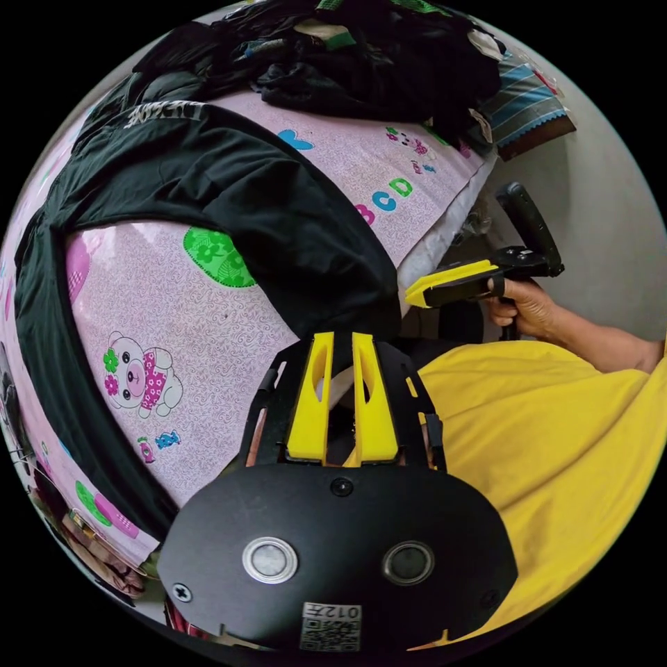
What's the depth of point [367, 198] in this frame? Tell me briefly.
From where the picture was taken, point [367, 198] is about 29.7 centimeters away.

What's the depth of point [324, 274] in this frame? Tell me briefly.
From where the picture was taken, point [324, 274] is about 23.9 centimeters away.

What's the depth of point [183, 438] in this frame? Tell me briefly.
From where the picture was taken, point [183, 438] is about 21.3 centimeters away.

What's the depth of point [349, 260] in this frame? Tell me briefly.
From where the picture was taken, point [349, 260] is about 24.2 centimeters away.

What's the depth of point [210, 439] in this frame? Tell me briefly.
From where the picture was taken, point [210, 439] is about 22.7 centimeters away.

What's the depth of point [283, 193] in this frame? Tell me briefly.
From where the picture was taken, point [283, 193] is about 19.6 centimeters away.

